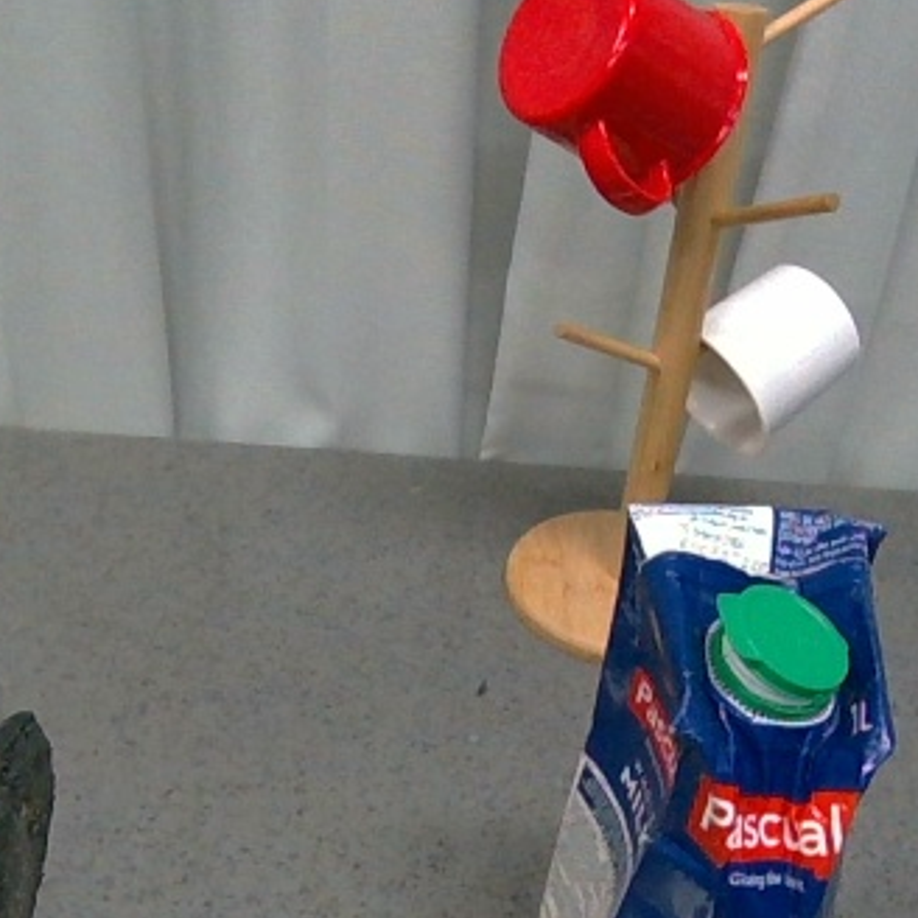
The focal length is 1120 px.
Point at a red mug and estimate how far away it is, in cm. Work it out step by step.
Position in the image: (622, 65)
Opposite edges: (557, 145), (688, 0)
Apparent span = √((688 − 557)² + (145 − 0)²) = 195 px
True span ≈ 7.0 cm
Depth = focal length × true span / apparent span = 1120 × 7.0 / 195 = 40.2 cm
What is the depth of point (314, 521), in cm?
64.3
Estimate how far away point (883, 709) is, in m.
0.253
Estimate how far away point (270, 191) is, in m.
0.631
